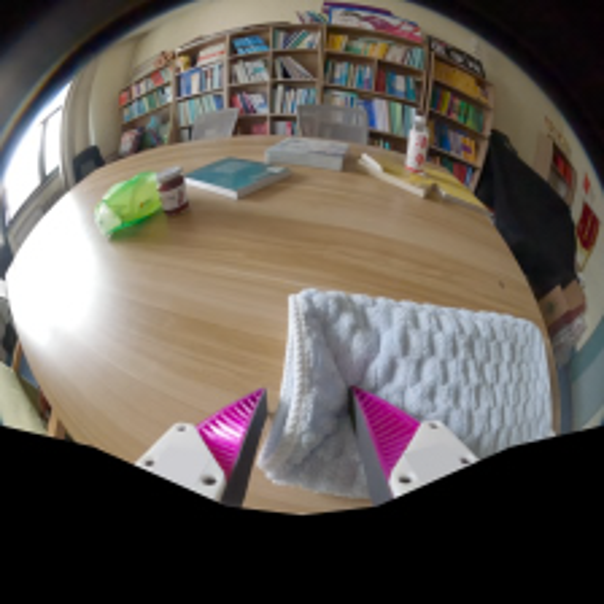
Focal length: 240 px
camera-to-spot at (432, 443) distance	3 in.
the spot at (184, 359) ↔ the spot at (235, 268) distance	5 in.
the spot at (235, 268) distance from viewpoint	12 in.
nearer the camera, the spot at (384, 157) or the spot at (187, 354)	The spot at (187, 354).
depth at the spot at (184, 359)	8 in.
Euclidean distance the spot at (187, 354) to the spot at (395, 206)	18 in.
